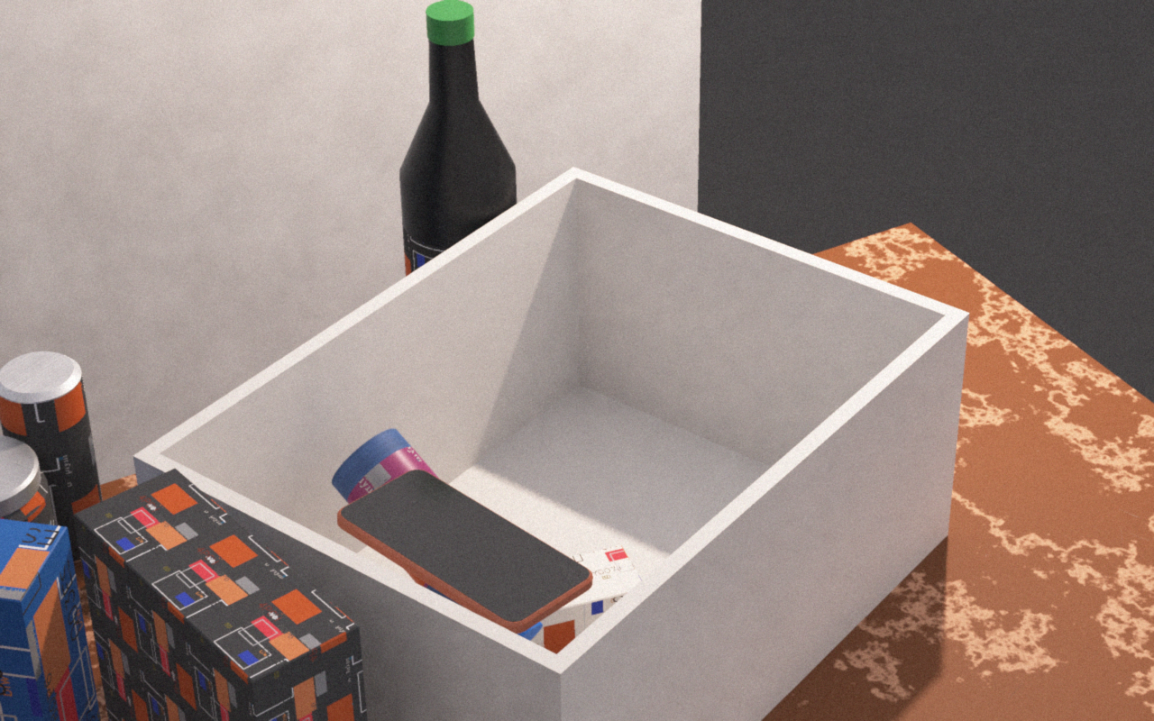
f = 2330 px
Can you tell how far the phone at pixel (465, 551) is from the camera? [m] 1.29
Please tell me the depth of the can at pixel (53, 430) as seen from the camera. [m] 1.42
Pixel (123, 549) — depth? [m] 1.16
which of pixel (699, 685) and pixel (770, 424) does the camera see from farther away pixel (770, 424)
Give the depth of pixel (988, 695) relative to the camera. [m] 1.37
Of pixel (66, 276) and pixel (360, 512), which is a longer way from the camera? pixel (66, 276)
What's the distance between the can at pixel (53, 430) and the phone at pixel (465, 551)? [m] 0.30
